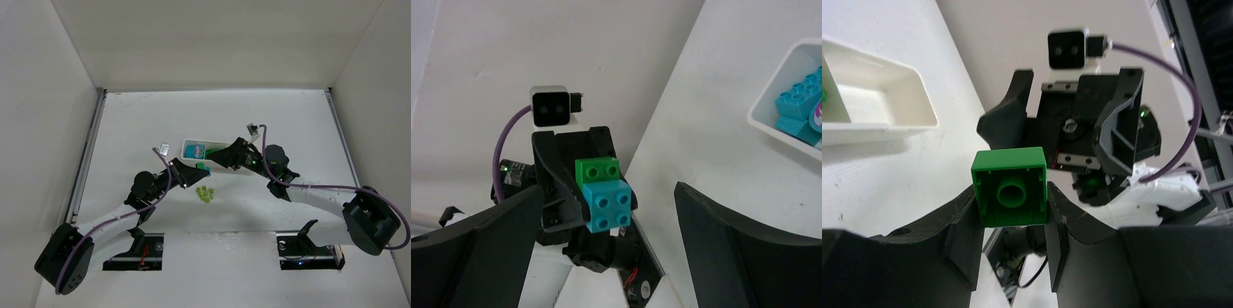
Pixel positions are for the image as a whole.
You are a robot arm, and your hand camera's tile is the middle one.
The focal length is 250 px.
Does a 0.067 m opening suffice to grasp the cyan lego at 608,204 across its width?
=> Yes
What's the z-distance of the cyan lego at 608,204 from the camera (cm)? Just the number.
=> 17.9
